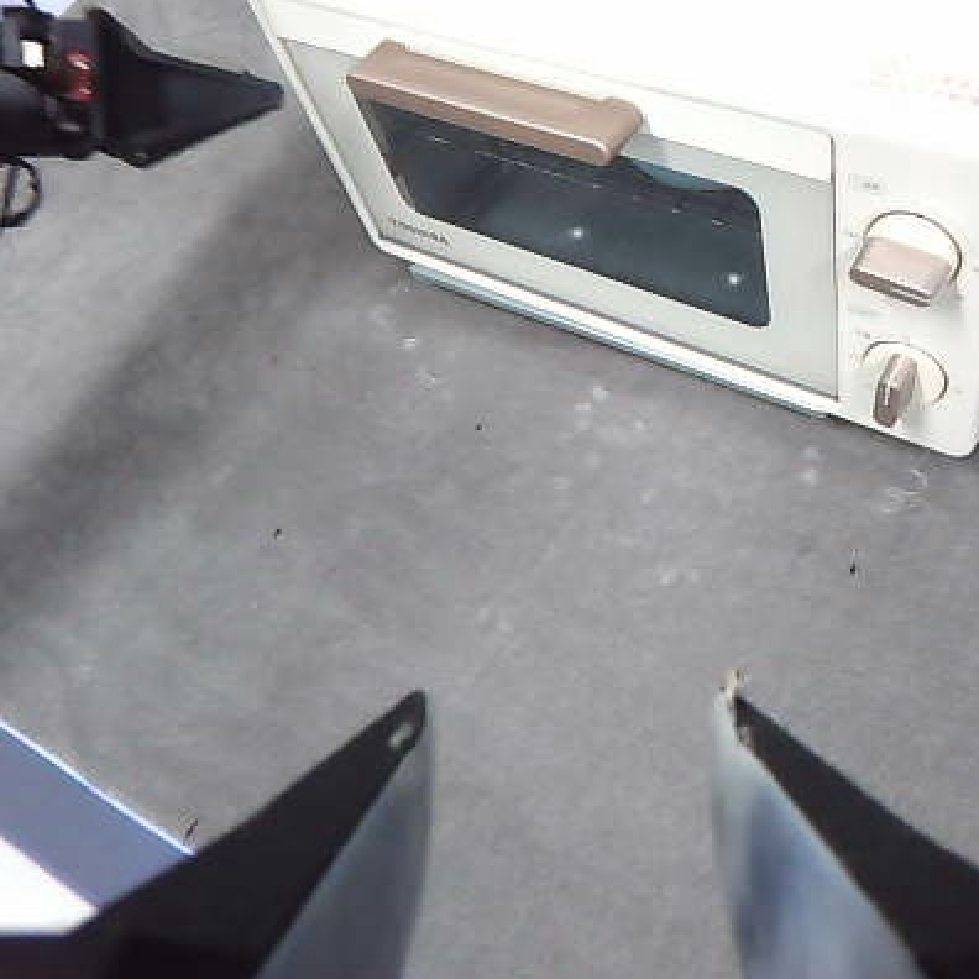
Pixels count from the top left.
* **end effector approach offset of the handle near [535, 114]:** 35 cm
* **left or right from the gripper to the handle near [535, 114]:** left
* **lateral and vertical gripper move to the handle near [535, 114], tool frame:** left by 1 cm and up by 6 cm
